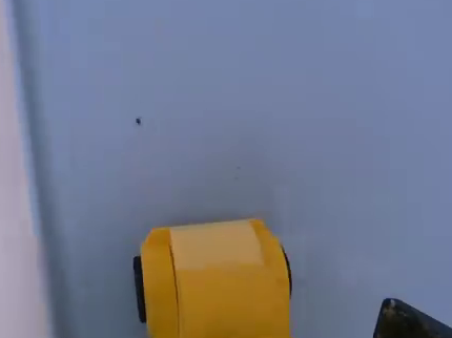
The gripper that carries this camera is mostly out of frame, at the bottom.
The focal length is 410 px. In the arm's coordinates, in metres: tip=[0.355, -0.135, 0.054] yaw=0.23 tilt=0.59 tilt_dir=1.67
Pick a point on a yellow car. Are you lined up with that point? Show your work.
Yellow car: at (228, 320)
Going straight down, the gripper lands at: (165, 296)
Error right in the image: about 0.018 m
Error up in the image: about -0.005 m
Image right, in the arm's axes = (cos(yaw), sin(yaw)) = (cos(0.23), sin(0.23)) = (0.974, 0.228)
Image up, in the arm's axes = (-sin(yaw), cos(yaw)) = (-0.228, 0.974)
Move = error right * image right + error up * image up = 0.018 * (0.974, 0.228) + (-0.005) * (-0.228, 0.974) = (0.019, -0.001) m
Target = tip + move = (0.355, -0.135) + (0.019, -0.001) = (0.374, -0.136) m
Distance to move = sqrt(0.019^2 + (-0.001)^2) = 0.019 m
Lined up (within 0.02 m)? 0.019 < 0.02, so yes
